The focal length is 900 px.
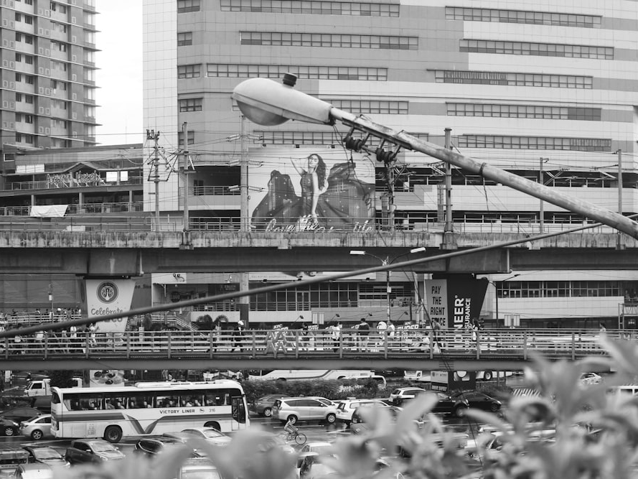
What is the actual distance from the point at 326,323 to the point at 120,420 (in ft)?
114

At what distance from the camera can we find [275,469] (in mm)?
2302

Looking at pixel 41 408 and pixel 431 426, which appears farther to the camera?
pixel 41 408

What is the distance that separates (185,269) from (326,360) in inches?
481

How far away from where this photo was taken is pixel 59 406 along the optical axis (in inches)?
1196

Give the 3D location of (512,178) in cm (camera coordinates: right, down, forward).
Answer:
(178, -56, 826)

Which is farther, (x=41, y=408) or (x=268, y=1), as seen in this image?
(x=268, y=1)

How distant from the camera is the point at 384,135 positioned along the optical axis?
8315 millimetres

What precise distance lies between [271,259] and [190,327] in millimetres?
17638

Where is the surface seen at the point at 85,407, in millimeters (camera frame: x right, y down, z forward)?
(-7935, 5713, 30425)

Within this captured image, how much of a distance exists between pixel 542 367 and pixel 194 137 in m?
65.8

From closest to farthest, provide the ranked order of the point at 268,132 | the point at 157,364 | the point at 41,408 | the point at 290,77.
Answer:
the point at 290,77, the point at 157,364, the point at 41,408, the point at 268,132

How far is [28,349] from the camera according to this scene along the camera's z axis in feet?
95.1

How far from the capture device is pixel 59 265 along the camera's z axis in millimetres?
37992

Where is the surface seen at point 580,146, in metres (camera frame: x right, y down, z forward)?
(20.63, -7.29, 70.58)

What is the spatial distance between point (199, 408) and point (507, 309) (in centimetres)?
4188

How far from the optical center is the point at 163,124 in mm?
67958

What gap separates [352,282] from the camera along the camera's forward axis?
6776 centimetres

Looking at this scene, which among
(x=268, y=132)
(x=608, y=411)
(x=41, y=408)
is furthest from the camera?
(x=268, y=132)

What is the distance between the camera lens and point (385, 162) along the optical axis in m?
8.71

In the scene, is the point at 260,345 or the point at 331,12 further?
the point at 331,12

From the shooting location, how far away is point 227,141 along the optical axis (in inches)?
2543

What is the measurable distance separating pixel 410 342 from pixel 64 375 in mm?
18497
